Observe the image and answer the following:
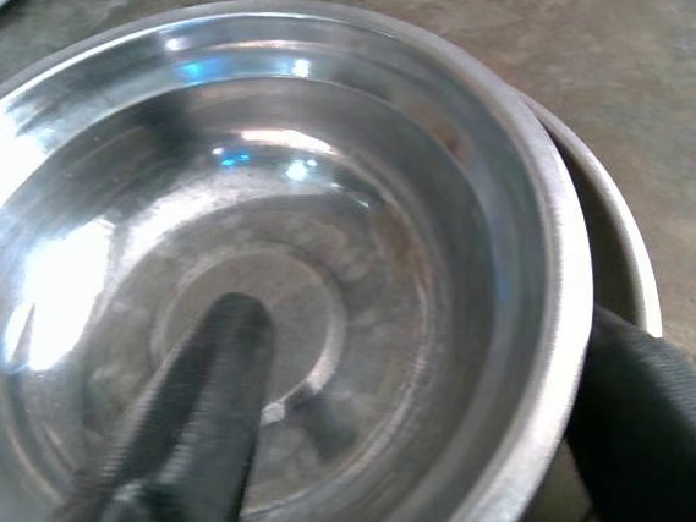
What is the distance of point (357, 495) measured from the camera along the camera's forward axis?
103 mm

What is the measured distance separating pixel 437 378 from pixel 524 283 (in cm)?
3.3

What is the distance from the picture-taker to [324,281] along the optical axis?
0.460ft

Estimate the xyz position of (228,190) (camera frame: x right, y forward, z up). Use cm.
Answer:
(-3.7, 15.5, 2.2)

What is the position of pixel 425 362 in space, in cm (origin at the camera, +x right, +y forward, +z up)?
(1.8, 11.8, -2.4)

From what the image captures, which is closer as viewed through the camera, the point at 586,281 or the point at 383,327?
the point at 586,281

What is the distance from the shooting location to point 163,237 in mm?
155

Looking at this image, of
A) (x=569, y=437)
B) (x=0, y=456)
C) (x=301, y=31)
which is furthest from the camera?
(x=301, y=31)

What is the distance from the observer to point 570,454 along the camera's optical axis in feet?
0.267

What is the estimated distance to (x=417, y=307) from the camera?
12.8cm

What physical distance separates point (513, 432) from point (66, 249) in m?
0.134

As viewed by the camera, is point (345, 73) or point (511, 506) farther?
point (345, 73)

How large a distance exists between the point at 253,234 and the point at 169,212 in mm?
28

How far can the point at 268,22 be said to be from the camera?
13.8cm

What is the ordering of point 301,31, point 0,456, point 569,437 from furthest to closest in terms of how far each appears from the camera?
point 301,31 > point 0,456 > point 569,437

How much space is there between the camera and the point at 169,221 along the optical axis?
0.511 feet

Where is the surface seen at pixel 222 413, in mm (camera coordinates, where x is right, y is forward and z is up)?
(-17, 65, -20)

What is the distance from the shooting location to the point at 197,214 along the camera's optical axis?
15.6cm

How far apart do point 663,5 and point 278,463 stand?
211 millimetres

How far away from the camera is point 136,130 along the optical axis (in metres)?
0.148

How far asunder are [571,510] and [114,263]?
13.6 centimetres

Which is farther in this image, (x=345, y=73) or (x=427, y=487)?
(x=345, y=73)

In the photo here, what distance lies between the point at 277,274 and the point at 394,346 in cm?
4.1
